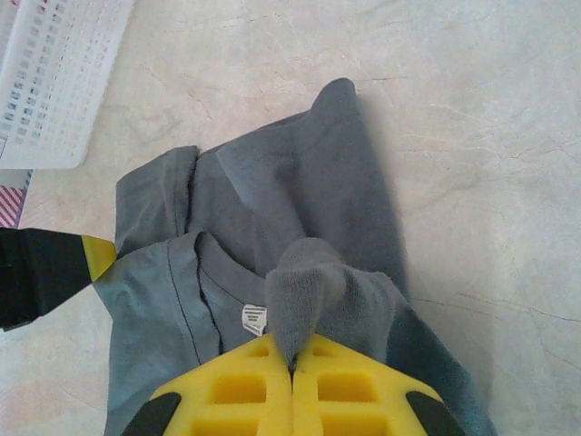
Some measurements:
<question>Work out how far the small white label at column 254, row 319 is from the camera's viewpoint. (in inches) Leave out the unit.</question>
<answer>8.7</answer>
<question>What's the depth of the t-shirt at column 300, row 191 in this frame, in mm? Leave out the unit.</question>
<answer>229</answer>
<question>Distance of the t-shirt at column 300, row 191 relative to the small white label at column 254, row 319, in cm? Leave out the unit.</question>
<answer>8.5</answer>
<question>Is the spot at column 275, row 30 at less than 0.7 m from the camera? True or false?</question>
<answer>True.</answer>
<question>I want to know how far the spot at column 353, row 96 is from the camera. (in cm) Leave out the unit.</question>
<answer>21.2</answer>
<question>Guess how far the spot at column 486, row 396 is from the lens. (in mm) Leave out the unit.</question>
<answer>165</answer>
